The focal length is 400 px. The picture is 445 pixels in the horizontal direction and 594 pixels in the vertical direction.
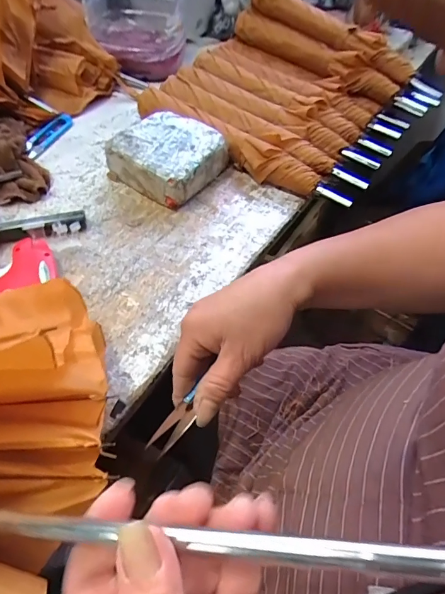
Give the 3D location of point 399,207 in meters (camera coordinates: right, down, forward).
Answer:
(0.503, -0.254, 1.129)

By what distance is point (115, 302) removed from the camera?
0.417 m

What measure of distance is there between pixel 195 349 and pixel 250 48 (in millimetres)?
600

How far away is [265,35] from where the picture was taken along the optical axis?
0.658 m

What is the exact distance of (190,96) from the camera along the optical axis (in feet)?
1.910

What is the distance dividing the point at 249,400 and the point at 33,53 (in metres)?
0.577

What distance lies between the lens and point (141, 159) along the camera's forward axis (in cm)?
47.5

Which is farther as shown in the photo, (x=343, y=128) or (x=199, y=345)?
(x=343, y=128)

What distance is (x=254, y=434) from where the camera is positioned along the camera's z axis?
1.283 ft

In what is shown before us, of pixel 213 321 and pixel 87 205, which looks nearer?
pixel 213 321

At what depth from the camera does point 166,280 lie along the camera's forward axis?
43.9 centimetres

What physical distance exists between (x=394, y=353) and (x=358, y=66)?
457mm

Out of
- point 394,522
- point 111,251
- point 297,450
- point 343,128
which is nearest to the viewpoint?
point 394,522

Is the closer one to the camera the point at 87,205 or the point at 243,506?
the point at 243,506

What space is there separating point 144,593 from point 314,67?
72.0cm

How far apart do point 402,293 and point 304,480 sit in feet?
0.537

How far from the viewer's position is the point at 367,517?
0.643 ft

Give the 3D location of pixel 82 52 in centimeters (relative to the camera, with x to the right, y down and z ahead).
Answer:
(-21.3, -37.3, 60.7)

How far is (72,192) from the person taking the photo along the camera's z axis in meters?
0.513

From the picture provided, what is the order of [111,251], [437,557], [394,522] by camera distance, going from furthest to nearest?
[111,251]
[394,522]
[437,557]

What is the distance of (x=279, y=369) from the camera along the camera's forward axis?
429mm

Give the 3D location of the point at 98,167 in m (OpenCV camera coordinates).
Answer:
(-0.168, -0.176, 0.538)

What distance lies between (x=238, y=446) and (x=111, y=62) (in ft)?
1.945
